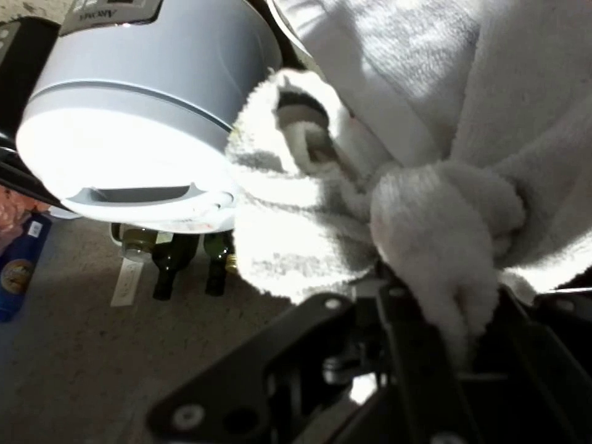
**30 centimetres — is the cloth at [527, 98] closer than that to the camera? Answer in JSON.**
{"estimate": true}

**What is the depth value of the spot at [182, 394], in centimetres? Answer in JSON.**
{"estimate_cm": 9.1}

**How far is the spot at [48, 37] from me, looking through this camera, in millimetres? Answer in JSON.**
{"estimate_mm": 635}

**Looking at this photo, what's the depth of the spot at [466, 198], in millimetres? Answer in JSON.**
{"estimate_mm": 129}

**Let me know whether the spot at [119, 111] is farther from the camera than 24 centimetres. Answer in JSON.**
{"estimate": true}

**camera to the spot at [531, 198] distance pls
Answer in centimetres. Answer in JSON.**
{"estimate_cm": 13.4}

